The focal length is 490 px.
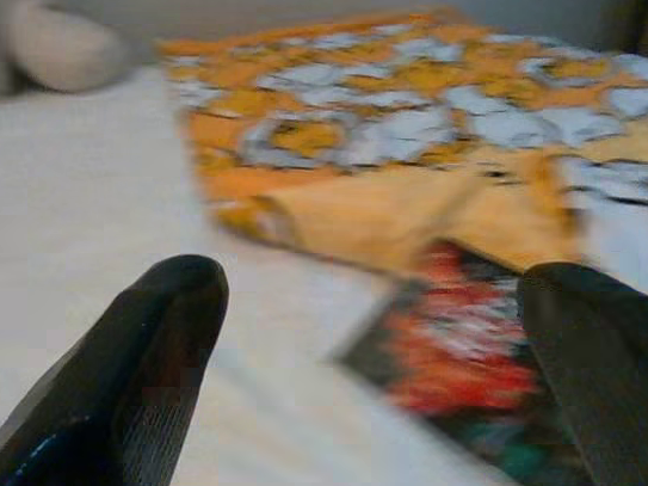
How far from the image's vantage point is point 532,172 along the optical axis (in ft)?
1.412

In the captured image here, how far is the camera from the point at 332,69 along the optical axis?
0.893m

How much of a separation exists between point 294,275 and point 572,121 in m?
0.441

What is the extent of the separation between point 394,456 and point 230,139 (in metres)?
0.497

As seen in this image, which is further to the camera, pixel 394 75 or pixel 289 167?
pixel 394 75

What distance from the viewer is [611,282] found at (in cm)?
8.3

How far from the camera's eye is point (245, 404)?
12.63 inches

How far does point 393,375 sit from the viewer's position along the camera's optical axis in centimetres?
31.8

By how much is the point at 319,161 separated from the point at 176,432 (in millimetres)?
518

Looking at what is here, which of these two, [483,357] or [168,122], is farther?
[168,122]

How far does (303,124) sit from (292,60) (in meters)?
0.339

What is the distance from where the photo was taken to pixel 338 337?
0.359 m

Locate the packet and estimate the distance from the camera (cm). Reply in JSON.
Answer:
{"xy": [476, 367], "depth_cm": 30.9}

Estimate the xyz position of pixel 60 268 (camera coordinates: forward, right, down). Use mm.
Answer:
(469, -251, 24)

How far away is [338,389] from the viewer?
0.320 m

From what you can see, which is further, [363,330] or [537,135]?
[537,135]

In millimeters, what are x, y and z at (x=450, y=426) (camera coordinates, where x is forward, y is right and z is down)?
(286, 75, 108)

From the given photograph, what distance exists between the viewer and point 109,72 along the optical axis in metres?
0.946
